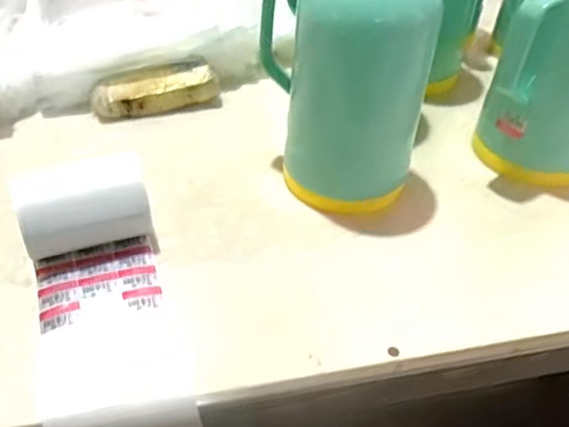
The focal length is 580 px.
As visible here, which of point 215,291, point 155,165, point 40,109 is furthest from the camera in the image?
point 40,109

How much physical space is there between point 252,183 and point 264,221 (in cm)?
6.3

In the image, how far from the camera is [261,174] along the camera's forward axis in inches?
25.26

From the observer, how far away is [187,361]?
0.463 m

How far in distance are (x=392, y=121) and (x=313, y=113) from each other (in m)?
0.080

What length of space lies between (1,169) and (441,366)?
497 mm

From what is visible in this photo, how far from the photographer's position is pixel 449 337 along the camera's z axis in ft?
1.704

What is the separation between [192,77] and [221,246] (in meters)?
0.270

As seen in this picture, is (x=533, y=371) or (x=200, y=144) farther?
(x=200, y=144)

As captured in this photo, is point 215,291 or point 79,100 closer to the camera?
point 215,291

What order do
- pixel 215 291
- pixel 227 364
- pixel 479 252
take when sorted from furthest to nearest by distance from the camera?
pixel 479 252, pixel 215 291, pixel 227 364

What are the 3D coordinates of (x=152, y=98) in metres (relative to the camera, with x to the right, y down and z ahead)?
(-0.163, -0.142, 0.713)

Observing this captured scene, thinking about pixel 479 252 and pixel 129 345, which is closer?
pixel 129 345

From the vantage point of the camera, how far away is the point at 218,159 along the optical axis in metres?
0.670

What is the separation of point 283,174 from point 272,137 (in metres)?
0.089

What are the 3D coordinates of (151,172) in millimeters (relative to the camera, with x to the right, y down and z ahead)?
(-148, -46, 643)

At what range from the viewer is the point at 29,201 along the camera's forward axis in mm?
490

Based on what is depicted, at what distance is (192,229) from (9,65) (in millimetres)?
332

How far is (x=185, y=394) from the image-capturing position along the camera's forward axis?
0.442m

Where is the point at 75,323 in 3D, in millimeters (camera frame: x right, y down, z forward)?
(-175, 92, 479)

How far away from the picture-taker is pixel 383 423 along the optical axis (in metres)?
0.572

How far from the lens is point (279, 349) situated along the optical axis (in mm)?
477

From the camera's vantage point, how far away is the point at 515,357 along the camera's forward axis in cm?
50.1
